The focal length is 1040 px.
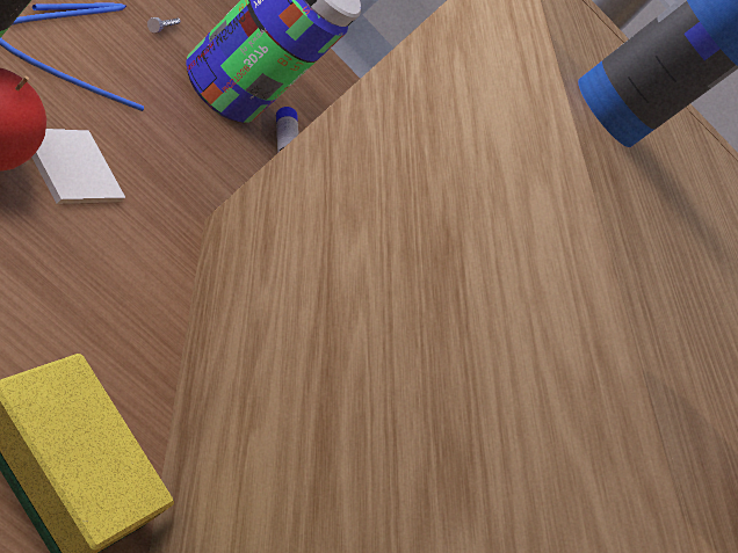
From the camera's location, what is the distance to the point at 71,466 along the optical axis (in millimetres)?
508

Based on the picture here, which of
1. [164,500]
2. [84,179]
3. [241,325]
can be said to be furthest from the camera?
[84,179]

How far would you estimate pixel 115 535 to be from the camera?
1.654 ft

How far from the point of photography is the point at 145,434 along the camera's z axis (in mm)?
594

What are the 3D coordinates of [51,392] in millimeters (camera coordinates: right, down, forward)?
(-158, 58, 525)

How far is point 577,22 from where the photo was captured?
22.92 inches

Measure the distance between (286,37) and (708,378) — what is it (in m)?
0.494

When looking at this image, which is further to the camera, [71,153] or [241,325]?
[71,153]

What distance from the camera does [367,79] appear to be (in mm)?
665

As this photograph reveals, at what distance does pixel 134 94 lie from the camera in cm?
77.7

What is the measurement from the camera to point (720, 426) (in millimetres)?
377

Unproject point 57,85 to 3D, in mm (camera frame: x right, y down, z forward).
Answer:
(-212, -130, 717)

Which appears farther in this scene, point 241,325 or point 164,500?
point 241,325

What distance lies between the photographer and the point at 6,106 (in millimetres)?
583

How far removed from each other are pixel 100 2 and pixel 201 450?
1.349 ft

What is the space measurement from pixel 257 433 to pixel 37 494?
0.108 metres

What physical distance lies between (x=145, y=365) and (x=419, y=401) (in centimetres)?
24.2
